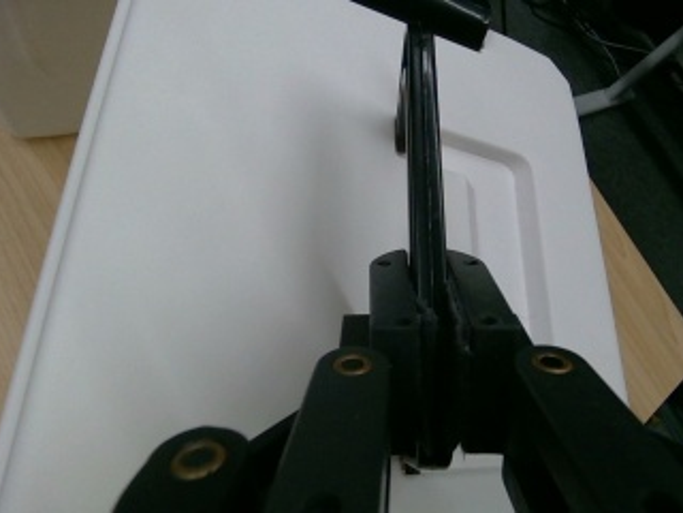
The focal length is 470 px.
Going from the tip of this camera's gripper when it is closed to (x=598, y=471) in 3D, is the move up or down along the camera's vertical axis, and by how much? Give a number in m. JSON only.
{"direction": "down", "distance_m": 0.017}

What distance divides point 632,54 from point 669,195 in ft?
1.85

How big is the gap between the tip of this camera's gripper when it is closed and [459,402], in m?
0.04

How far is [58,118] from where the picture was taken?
0.853 feet

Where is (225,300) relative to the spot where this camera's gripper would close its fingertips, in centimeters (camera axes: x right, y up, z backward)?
(-5.5, -0.7, -3.9)

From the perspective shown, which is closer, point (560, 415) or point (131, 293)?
point (560, 415)

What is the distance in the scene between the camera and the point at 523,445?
69 mm

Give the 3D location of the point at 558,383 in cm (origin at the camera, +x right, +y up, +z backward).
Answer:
(3.1, -1.8, -6.4)

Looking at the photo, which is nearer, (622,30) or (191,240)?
(191,240)

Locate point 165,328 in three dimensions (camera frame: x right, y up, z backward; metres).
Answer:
(-0.047, -0.020, -0.131)

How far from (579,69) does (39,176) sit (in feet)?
5.66

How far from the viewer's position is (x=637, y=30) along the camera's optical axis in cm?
167.9

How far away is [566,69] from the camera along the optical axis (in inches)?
59.74

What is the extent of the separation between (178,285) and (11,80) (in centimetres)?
16.1

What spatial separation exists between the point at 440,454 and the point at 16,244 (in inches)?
10.13

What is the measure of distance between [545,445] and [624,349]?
35.9 cm

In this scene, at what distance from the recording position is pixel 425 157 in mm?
108

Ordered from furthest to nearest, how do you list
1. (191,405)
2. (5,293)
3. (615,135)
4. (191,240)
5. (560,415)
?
(615,135) > (5,293) > (191,240) > (191,405) > (560,415)

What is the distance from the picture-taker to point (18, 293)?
24.8cm

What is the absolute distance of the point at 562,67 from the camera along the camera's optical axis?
151.2cm

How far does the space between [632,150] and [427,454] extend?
68.44 inches

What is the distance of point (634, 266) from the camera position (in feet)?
1.27

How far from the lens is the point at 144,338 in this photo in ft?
0.41

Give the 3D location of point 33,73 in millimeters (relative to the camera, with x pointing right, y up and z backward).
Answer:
(-141, 84, -226)

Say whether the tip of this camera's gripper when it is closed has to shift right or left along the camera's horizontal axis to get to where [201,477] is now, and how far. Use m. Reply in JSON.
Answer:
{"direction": "left", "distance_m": 0.035}

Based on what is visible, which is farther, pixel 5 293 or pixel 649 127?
pixel 649 127

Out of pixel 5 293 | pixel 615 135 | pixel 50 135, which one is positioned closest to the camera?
pixel 5 293
